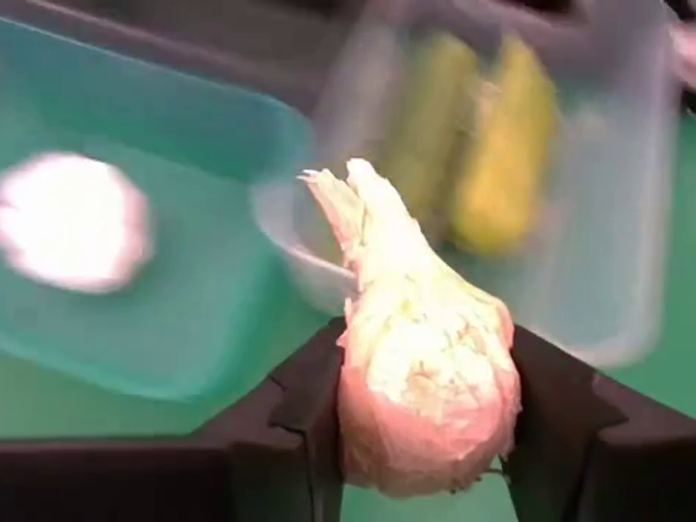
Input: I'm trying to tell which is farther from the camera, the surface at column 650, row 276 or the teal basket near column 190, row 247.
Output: The teal basket near column 190, row 247
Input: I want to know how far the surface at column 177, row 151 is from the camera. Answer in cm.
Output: 25.2 cm
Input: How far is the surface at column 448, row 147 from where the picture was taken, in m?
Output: 0.230 m
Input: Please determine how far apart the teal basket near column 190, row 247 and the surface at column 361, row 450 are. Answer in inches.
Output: 7.3 in
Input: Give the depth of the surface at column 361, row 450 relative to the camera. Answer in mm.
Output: 79 mm
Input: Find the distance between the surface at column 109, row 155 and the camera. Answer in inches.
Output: 10.1 in
